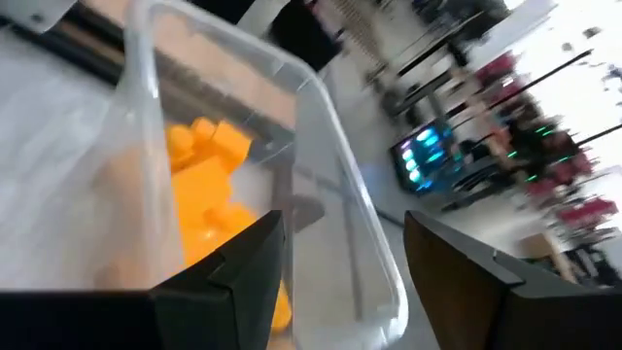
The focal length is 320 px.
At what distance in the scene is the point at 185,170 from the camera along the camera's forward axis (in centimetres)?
25.7

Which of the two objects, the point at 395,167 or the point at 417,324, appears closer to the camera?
the point at 417,324

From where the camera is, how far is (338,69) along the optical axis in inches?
122.35

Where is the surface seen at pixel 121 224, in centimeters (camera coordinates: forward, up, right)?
(27.0, -4.3, -16.1)

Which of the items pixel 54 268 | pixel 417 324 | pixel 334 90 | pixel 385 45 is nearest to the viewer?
pixel 54 268

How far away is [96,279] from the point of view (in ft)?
0.78

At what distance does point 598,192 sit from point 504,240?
95.2 cm

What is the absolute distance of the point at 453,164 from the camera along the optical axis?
2.71 meters

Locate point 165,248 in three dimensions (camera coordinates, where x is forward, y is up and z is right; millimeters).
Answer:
(141, -33, -64)

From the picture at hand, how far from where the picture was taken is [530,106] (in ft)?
10.77

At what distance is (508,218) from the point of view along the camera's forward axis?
11.497 ft

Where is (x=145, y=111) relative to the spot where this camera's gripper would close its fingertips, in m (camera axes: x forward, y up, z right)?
(0.052, 0.051, -0.095)

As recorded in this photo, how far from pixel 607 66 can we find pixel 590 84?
19.7 centimetres

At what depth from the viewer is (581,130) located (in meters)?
3.13

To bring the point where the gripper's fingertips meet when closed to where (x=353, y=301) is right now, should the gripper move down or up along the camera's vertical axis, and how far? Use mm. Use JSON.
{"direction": "down", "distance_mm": 87}

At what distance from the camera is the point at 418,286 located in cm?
9.3

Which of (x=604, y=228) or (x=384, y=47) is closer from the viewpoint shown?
(x=604, y=228)

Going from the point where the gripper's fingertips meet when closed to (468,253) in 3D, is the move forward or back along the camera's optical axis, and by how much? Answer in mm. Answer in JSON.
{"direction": "back", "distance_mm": 36}

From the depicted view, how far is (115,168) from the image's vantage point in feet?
0.95

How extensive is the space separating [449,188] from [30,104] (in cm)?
319.2

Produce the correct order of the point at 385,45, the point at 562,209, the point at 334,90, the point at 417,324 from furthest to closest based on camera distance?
the point at 385,45
the point at 562,209
the point at 334,90
the point at 417,324

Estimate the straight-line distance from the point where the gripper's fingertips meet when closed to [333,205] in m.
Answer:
0.18

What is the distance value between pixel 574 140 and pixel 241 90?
155.29 inches

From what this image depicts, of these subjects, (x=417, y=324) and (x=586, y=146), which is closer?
(x=417, y=324)

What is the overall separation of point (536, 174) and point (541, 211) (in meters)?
0.50

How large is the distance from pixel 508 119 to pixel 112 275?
3.85 metres

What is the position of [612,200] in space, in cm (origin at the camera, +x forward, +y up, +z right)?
(296.0, -24.7, 287.9)
